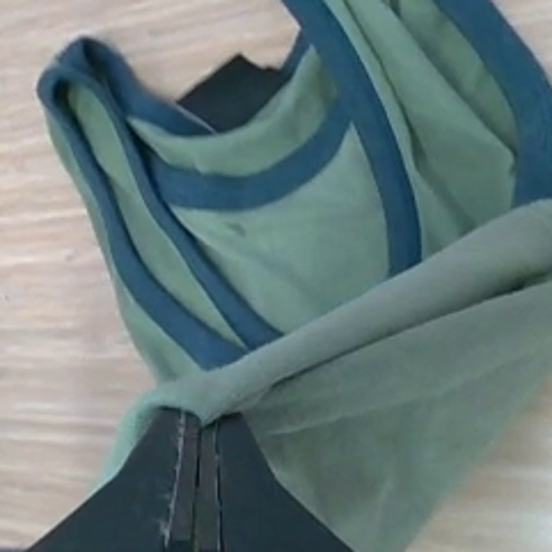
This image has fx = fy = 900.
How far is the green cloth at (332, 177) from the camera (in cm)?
39.5
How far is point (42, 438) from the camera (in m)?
0.483
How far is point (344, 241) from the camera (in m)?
0.379
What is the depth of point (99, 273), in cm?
46.1
